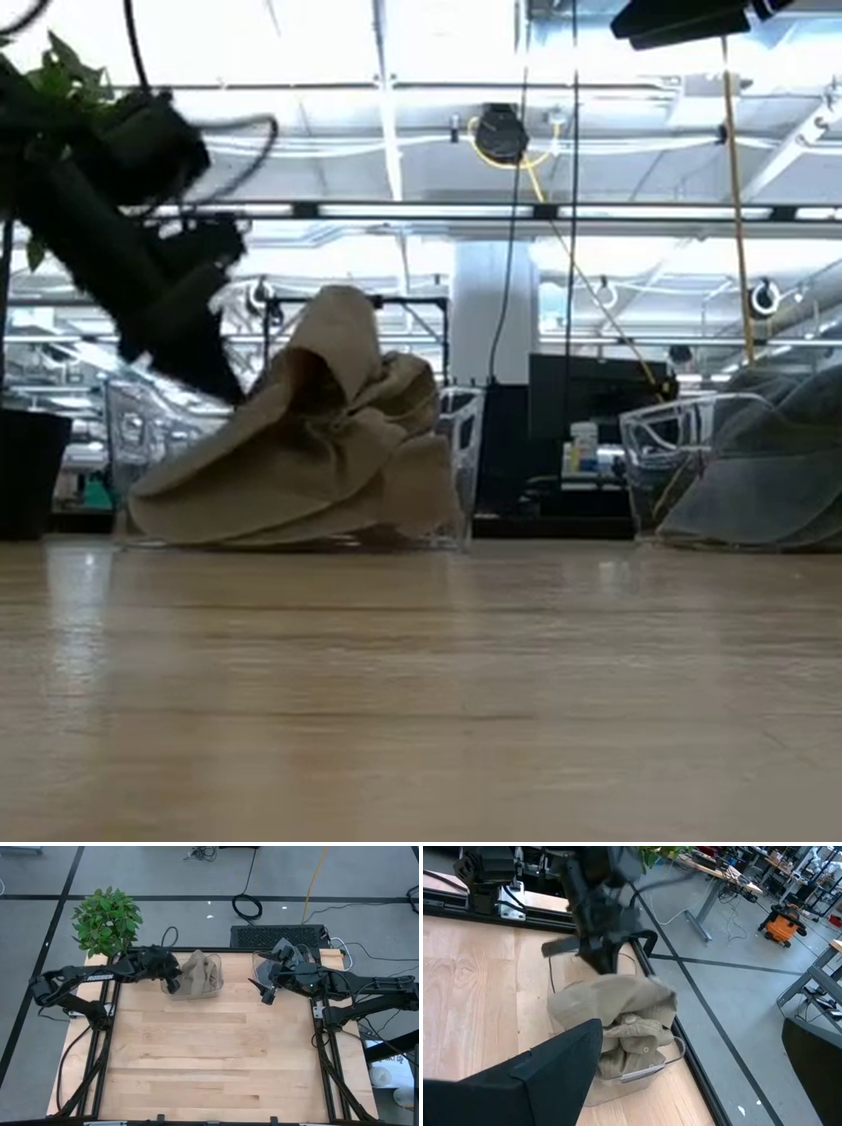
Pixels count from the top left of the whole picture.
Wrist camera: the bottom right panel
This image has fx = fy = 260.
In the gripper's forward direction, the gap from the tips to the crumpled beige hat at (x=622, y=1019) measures 22.4 cm.
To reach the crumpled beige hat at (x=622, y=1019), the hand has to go left.
